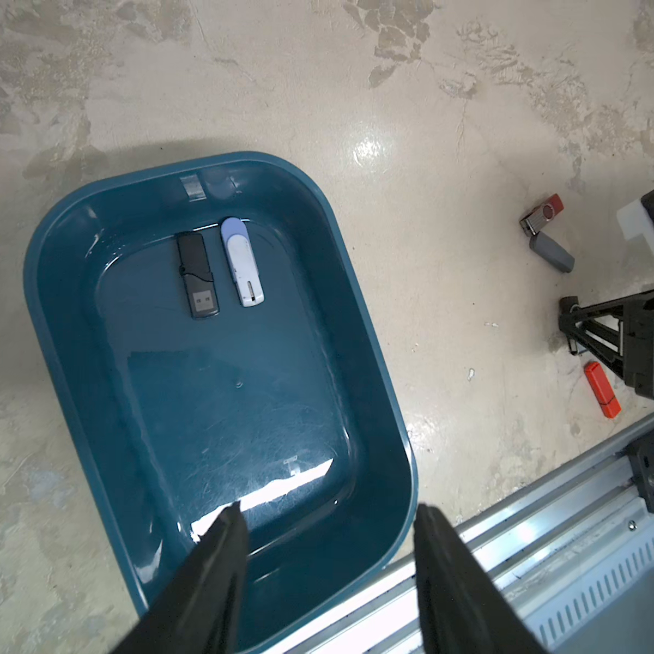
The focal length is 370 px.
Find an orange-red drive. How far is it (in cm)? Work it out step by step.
Location: (601, 389)
Opposite edges: (589, 361), (615, 417)
Size in pixels = sqrt((615 - 589)^2 + (417 - 361)^2) = 62 px
Actual size ≈ 6.2 cm
Distance from the camera = focal length * actual size / size in pixels = 370 * 6.2 / 62 = 37.0 cm
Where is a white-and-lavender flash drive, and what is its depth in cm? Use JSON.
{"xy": [243, 264], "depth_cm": 25.6}
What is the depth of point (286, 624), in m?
0.198
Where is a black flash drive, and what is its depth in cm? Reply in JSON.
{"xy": [199, 274], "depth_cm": 24.7}
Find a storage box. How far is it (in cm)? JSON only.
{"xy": [223, 406], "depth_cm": 25.3}
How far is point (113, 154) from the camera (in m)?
0.247
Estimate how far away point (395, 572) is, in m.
0.287
